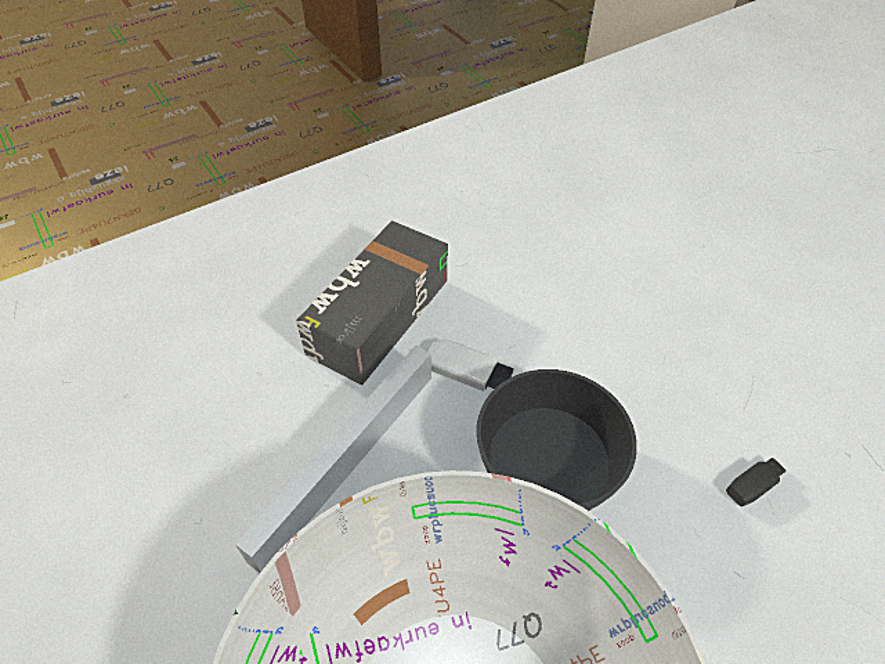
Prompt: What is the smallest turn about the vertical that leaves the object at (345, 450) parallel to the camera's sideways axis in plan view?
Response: About 55°.

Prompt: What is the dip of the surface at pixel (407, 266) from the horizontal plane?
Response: About 0°.

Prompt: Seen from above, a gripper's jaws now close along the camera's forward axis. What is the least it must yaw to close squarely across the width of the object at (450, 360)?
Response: About 25°.

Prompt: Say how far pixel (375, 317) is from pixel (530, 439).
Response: About 9.4 centimeters.

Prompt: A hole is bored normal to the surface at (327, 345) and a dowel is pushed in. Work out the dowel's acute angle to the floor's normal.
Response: About 90°.

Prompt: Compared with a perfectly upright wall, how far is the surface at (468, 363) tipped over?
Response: About 90°.

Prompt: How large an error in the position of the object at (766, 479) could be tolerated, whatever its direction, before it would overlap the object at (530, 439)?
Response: About 4.9 centimeters.

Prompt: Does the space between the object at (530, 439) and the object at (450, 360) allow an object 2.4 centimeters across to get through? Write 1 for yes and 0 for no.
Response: 0

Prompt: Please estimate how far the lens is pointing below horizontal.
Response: About 51°.

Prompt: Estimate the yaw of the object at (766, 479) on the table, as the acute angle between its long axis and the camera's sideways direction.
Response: About 33°.

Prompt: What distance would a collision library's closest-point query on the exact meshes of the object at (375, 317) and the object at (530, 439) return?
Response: About 6.4 centimeters.

